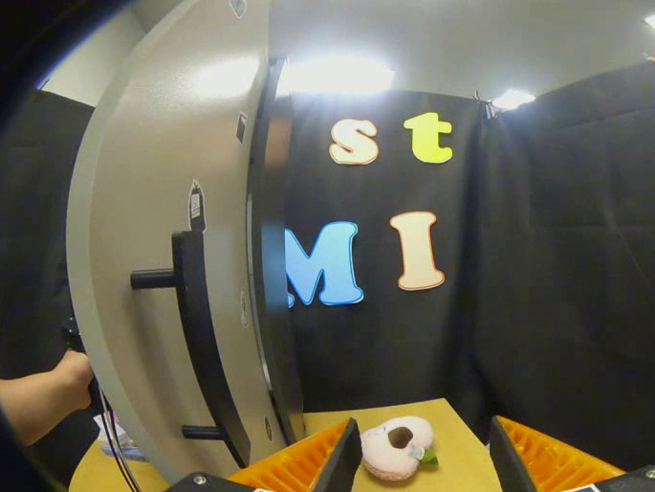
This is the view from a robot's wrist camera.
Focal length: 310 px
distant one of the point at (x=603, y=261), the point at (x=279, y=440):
The point at (x=603, y=261).
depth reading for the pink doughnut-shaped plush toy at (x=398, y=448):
17.9 inches.
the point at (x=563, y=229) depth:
26.8 inches.
